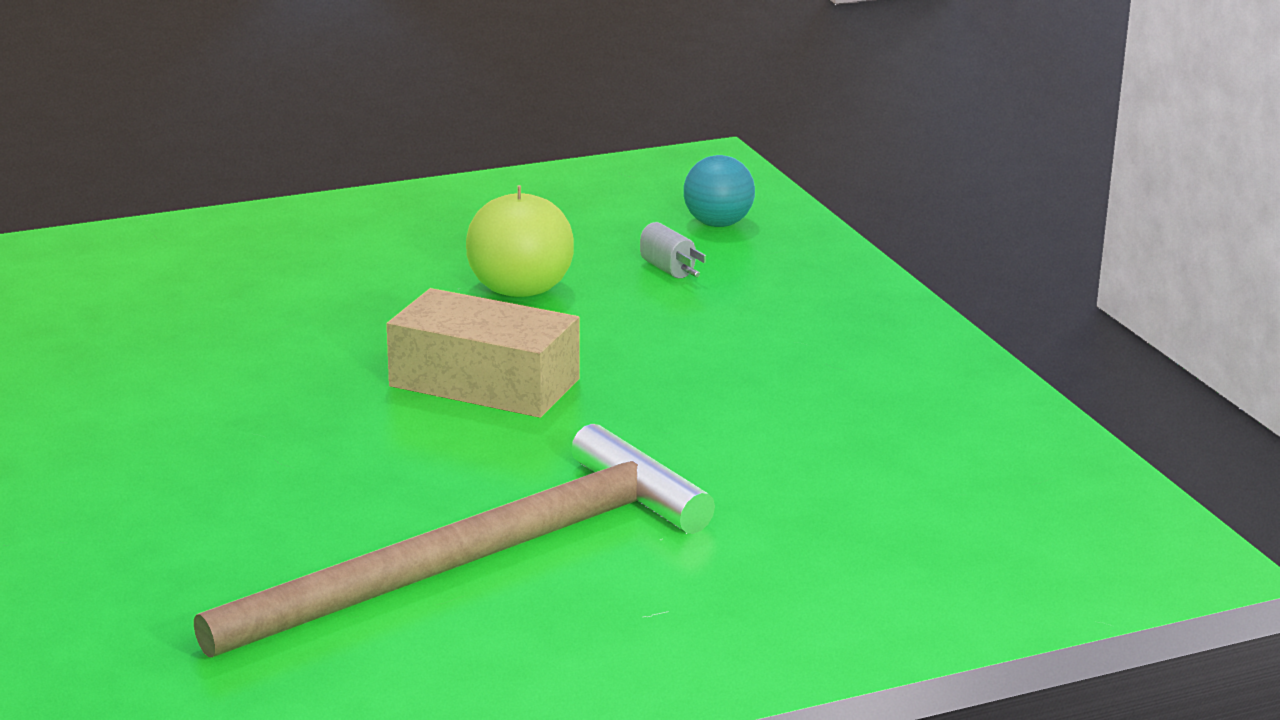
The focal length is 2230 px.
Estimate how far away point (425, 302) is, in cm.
151.7
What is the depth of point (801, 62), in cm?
425.3
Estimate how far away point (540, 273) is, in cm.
160.9
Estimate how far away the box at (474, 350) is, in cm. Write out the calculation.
Real size ~ 13.0 cm
Edge pixels: (387, 334), (578, 370)
Size in pixels = sqrt((578 - 387)**2 + (370 - 334)**2) = 194 px
Depth = focal length * real size / size in pixels = 2230 * 13.0 / 194 = 149.4 cm
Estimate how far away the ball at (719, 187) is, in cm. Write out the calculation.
Real size ~ 5.5 cm
Edge pixels: (719, 155), (719, 226)
Size in pixels = 226 - 155 = 71 px
Depth = focal length * real size / size in pixels = 2230 * 5.5 / 71 = 172.7 cm
